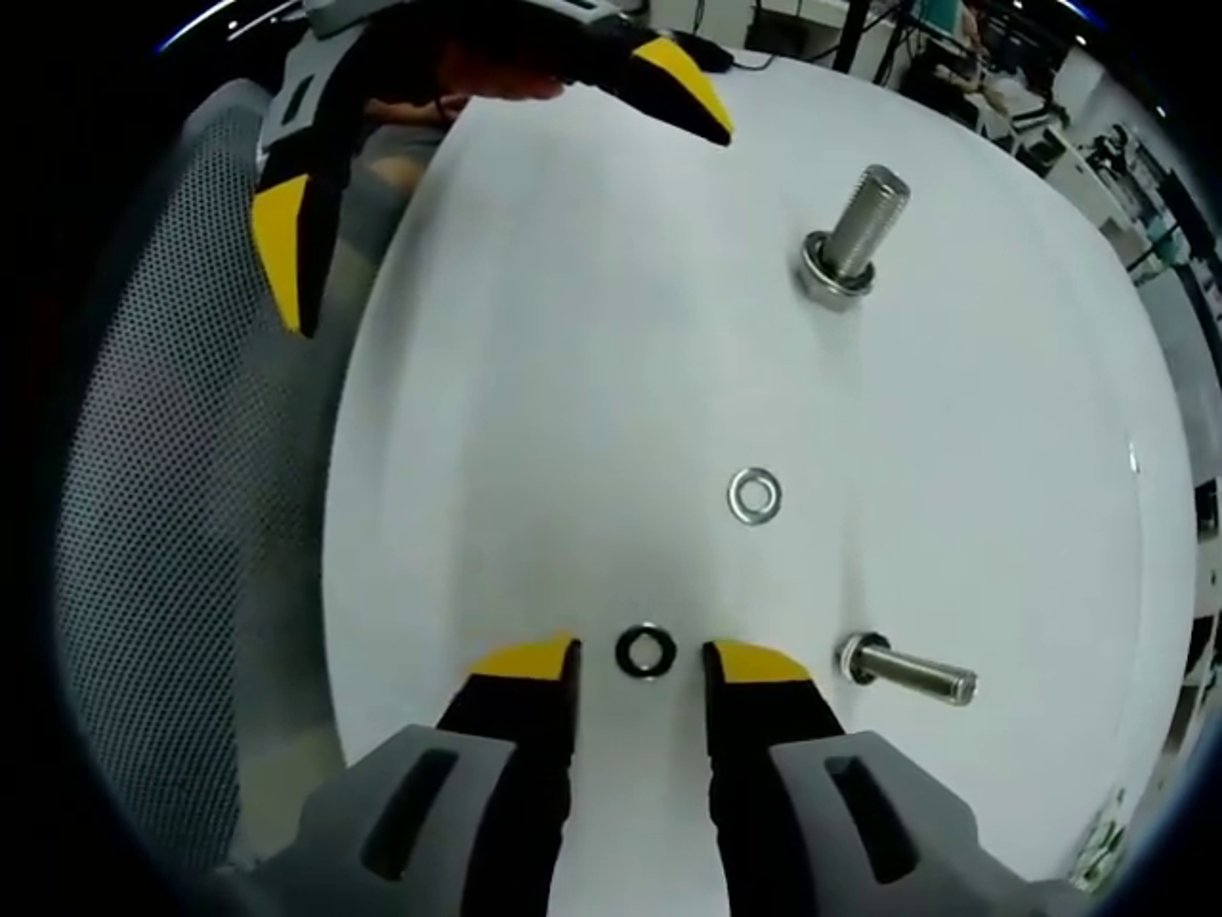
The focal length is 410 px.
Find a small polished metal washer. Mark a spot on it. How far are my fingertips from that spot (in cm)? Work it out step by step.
Where the fingertips would meet: pixel (636, 653), depth ≈ 12.5 cm
Small polished metal washer: pixel (749, 478), depth ≈ 13.2 cm
Ahead = object depth - fingertip depth = 13.2 - 12.5 = 0.7 cm
Right of the fingertips ≈ 3.8 cm
Down from the fingertips ≈ -5.8 cm
Total distance = sqrt(ahead^2 + right^2 + down^2) = sqrt(0.7^2 + 3.8^2 + (-5.8)^2) = 7.0 cm
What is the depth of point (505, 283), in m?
0.155
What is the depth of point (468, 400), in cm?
14.2
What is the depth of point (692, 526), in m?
0.129
